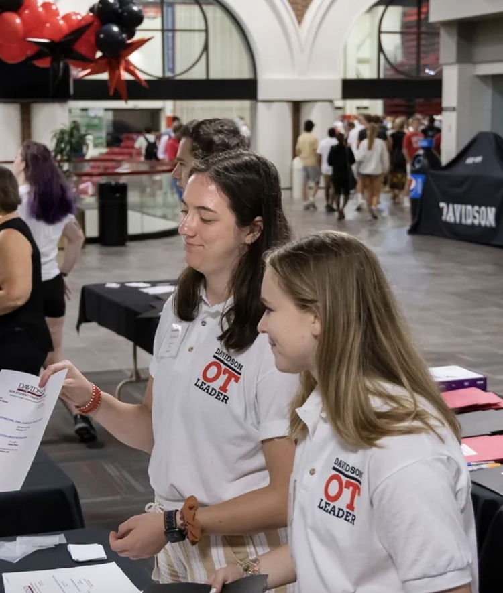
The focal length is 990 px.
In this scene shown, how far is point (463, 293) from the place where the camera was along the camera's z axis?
33.4 feet

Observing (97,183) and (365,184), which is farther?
(365,184)

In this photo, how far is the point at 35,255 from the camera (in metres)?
4.36

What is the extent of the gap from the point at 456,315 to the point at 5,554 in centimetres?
720

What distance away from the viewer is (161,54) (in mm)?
23703

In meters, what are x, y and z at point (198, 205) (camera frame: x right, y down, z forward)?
(-0.11, -0.19, 2.12)

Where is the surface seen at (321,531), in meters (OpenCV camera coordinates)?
(0.11, 0.38, 1.59)

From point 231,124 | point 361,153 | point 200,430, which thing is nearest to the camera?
point 200,430

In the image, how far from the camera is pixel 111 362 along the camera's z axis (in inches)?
295

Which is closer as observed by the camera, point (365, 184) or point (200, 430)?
point (200, 430)

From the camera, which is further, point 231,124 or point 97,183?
point 97,183

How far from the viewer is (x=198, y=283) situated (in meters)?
2.28

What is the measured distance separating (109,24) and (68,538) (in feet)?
30.9

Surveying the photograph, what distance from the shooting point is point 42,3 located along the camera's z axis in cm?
1174

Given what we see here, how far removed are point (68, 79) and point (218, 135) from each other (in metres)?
12.9

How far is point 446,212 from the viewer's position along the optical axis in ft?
47.6

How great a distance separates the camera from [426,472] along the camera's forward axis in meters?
1.46

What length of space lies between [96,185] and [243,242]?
12.2 m

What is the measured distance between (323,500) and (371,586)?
0.50 feet

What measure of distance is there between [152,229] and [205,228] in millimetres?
13064

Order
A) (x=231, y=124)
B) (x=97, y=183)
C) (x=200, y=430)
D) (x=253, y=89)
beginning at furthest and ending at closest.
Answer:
(x=253, y=89)
(x=97, y=183)
(x=231, y=124)
(x=200, y=430)

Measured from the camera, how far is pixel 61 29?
11305 mm

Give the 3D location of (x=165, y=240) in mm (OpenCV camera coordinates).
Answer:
(-1297, -837, 14930)
